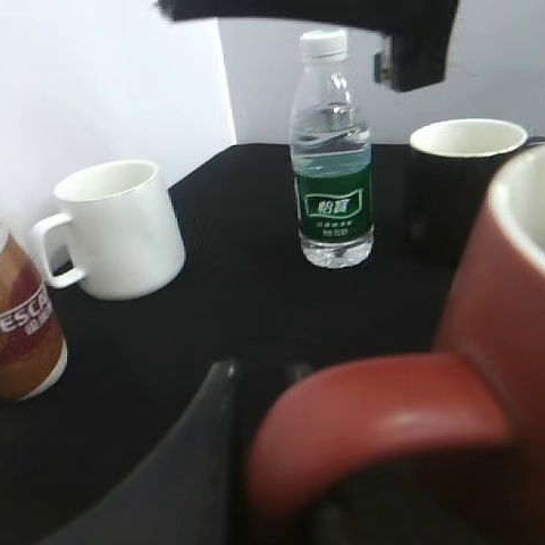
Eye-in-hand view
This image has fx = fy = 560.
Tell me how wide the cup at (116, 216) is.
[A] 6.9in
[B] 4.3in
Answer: B
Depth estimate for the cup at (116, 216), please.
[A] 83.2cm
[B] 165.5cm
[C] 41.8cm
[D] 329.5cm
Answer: C
